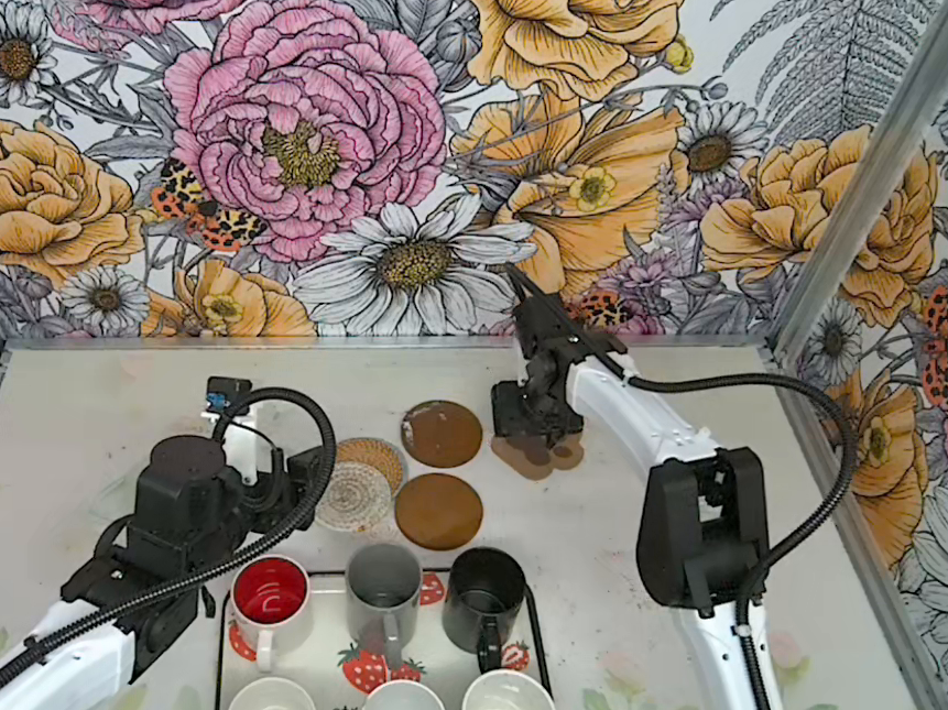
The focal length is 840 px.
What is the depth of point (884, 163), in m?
1.038
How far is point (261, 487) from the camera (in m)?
0.725
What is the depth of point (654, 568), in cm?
71.9
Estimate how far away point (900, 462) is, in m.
1.033
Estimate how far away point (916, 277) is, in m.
1.004
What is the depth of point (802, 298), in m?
1.204
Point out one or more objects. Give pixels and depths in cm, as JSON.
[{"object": "grey mug", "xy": [382, 581], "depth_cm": 86.2}, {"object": "black mug", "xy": [485, 594], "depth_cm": 94.8}]
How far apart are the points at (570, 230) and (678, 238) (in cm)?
15.2
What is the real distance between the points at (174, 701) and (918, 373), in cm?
94.7
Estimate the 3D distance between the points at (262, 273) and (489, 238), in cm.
32.2
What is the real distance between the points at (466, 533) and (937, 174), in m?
0.693
